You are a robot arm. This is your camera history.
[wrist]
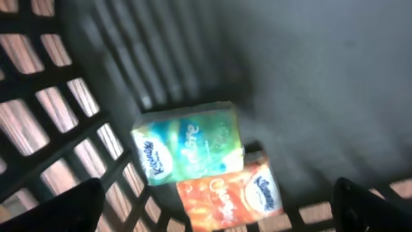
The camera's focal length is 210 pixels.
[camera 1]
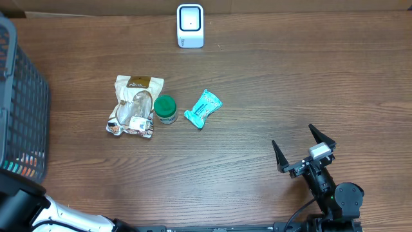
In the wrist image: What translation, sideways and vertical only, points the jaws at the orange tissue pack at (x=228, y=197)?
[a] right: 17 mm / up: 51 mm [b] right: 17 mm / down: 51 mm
b
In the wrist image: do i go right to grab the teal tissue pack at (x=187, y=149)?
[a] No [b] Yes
a
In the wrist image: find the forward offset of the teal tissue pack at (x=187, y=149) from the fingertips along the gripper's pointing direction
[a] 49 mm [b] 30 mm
a
